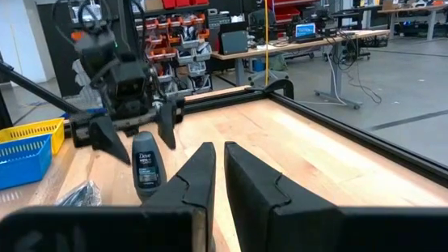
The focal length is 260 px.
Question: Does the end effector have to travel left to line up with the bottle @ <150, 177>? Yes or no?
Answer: yes

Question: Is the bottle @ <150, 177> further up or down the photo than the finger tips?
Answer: down

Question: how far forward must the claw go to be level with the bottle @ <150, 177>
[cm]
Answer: 19.2

